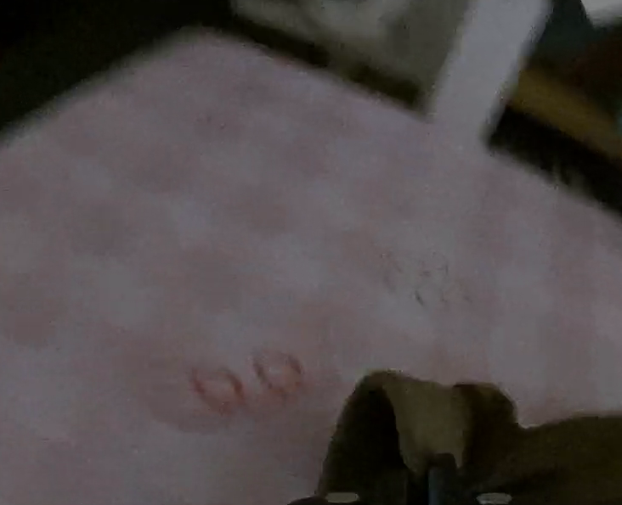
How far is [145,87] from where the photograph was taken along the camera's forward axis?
0.348 metres

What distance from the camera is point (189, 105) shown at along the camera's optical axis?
0.342 meters

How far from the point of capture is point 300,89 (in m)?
0.389

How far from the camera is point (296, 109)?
0.369 m

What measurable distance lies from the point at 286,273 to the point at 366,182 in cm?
8.8

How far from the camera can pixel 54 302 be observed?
0.221 metres

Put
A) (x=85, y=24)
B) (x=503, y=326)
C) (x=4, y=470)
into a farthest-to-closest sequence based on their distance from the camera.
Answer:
(x=85, y=24), (x=503, y=326), (x=4, y=470)

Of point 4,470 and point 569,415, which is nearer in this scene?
point 4,470

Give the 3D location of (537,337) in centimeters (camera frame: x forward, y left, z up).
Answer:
(27.2, -10.2, -3.8)

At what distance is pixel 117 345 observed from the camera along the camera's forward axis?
21.4 cm

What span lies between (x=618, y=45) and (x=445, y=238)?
0.219 meters

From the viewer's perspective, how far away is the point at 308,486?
0.192m

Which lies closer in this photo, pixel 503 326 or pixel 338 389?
pixel 338 389

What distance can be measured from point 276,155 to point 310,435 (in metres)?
0.164

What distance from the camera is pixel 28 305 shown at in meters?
0.217

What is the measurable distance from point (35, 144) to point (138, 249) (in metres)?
0.089

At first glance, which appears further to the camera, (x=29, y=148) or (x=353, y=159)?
(x=353, y=159)

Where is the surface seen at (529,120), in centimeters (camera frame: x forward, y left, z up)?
(45.3, -16.1, 10.3)

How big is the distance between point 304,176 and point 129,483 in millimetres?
186

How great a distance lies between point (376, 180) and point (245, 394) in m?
0.158

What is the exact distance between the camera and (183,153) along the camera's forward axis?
0.308m

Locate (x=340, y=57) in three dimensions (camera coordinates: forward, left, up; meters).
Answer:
(0.467, -0.019, 0.148)

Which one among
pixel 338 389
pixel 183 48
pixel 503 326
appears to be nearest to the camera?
pixel 338 389
